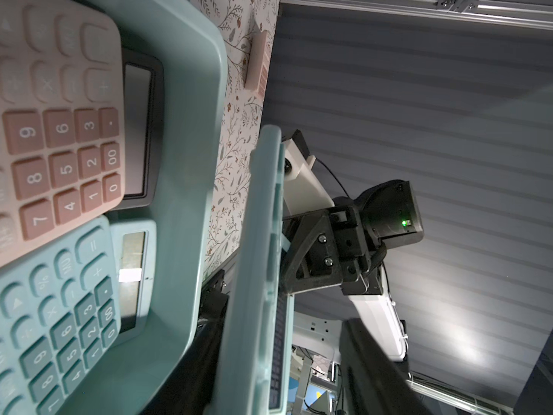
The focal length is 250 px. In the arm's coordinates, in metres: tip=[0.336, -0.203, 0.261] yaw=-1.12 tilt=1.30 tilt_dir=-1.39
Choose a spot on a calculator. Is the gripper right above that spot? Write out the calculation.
Calculator: at (23, 128)
Going straight down, the gripper lands at: (17, 246)
Gap right in the picture: about 0.030 m
Gap up in the picture: about 0.044 m
Picture right, in the arm's axes = (cos(yaw), sin(yaw)) = (cos(-1.12), sin(-1.12)) = (0.436, -0.900)
Picture up, in the arm's axes = (-sin(yaw), cos(yaw)) = (0.900, 0.436)
Move = gap right * picture right + gap up * picture up = 0.030 * (0.436, -0.900) + 0.044 * (0.900, 0.436) = (0.053, -0.008) m
Target = tip + move = (0.336, -0.203) + (0.053, -0.008) = (0.389, -0.211) m
Length of the move = sqrt(0.053^2 + (-0.008)^2) = 0.054 m
Lined up (within 0.02 m)? 0.054 >= 0.02, so no
